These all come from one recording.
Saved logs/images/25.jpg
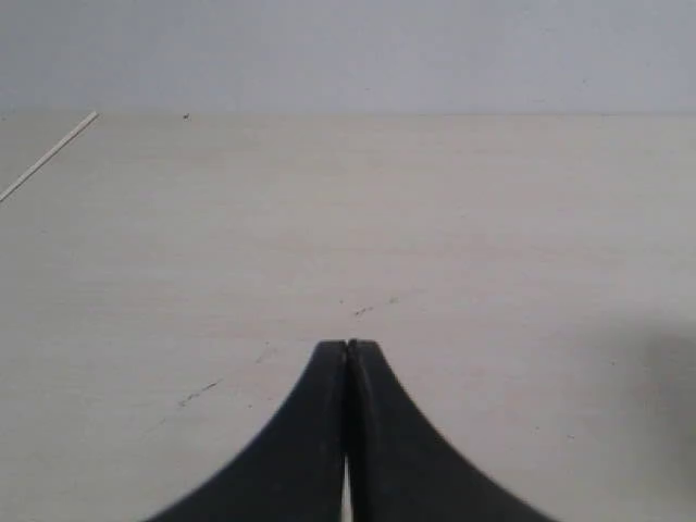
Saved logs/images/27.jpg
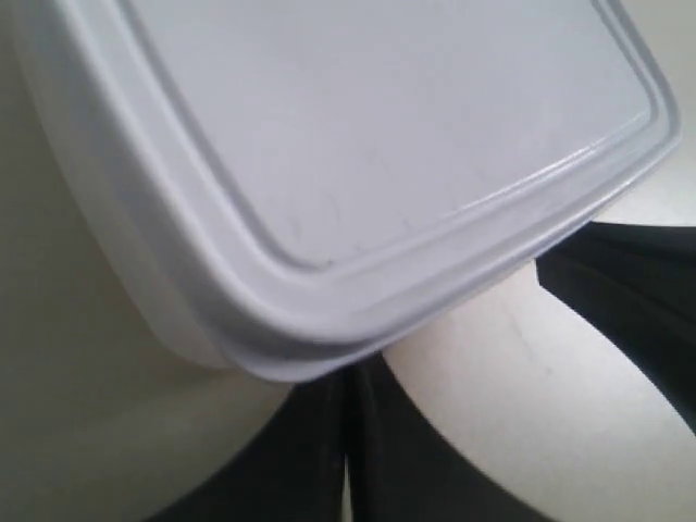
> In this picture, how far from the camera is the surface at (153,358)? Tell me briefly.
The depth of the surface at (153,358) is 13.8 centimeters.
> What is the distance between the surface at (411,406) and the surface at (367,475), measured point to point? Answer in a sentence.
As the crow flies, the surface at (411,406) to the surface at (367,475) is 2.0 centimeters.
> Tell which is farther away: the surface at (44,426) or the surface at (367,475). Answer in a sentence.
In this photo, of the surface at (44,426) and the surface at (367,475), the more distant one is the surface at (44,426).
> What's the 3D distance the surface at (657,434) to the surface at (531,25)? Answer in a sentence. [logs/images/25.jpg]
The 3D distance between the surface at (657,434) and the surface at (531,25) comes to 45.7 centimeters.
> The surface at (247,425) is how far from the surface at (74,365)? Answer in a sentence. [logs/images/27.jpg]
A straight line from the surface at (74,365) to the surface at (247,425) would be 4.5 centimeters long.
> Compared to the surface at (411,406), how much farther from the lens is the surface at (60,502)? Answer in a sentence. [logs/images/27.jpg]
Taking the surface at (411,406) as the reference, the surface at (60,502) is farther away by 2.9 centimeters.
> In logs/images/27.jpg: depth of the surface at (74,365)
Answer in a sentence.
The surface at (74,365) has a depth from the camera of 12.9 centimeters.
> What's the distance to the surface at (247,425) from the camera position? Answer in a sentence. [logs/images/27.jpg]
Judging by eye, the surface at (247,425) is 14.3 centimeters from the camera.
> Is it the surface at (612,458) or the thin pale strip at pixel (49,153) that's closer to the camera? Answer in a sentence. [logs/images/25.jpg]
Of the two, the surface at (612,458) and the thin pale strip at pixel (49,153), the one nearest the camera is the surface at (612,458).
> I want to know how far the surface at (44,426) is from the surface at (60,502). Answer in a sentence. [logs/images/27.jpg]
The surface at (44,426) and the surface at (60,502) sit about 1.7 centimeters from each other.
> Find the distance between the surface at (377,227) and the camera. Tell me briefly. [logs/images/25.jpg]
The depth of the surface at (377,227) is 46.4 centimeters.
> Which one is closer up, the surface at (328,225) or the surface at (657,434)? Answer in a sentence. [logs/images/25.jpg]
Of the surface at (328,225) and the surface at (657,434), the one in front from the camera's view is the surface at (657,434).
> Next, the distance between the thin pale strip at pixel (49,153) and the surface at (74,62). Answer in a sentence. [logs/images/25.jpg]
In the real scene, the thin pale strip at pixel (49,153) and the surface at (74,62) are separated by 11.8 centimeters, point to point.
